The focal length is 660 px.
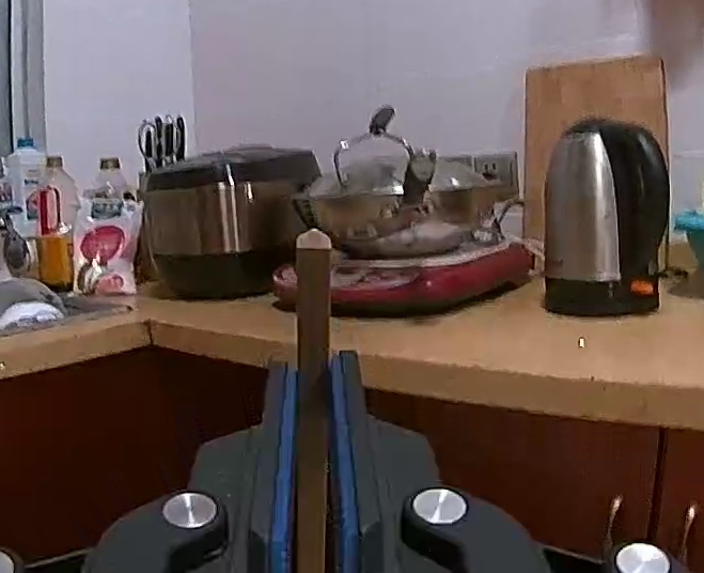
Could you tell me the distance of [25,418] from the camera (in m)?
0.789

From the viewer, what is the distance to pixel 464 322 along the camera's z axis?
78.7 centimetres

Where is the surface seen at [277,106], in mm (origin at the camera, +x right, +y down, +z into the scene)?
(-174, -421, 1490)

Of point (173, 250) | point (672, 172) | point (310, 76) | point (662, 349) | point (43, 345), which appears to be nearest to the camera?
point (662, 349)

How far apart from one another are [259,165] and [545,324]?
0.545m

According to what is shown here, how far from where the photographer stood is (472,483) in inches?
25.26

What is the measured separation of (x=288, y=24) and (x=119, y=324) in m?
0.866

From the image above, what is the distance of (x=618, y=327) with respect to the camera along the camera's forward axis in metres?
0.680

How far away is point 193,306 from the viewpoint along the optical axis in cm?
102.0

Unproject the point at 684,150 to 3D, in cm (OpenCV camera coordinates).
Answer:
(54.7, -20.9, 95.8)

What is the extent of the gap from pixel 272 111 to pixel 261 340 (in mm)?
856

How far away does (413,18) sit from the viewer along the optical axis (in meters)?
1.226

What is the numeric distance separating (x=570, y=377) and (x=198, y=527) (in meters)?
0.518

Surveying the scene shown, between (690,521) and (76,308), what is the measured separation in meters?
0.935

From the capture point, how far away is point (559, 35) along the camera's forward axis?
105.3 centimetres

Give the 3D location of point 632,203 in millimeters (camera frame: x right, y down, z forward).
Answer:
(319, -87, 691)

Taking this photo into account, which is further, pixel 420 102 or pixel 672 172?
pixel 420 102

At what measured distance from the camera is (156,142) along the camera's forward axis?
1227 millimetres

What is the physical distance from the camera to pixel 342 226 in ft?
3.054

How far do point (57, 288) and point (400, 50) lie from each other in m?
0.830

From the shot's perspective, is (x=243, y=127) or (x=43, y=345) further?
(x=243, y=127)

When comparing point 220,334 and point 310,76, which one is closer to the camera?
point 220,334

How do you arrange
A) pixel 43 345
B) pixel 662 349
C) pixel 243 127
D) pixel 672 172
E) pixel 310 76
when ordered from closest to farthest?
pixel 662 349 → pixel 43 345 → pixel 672 172 → pixel 310 76 → pixel 243 127
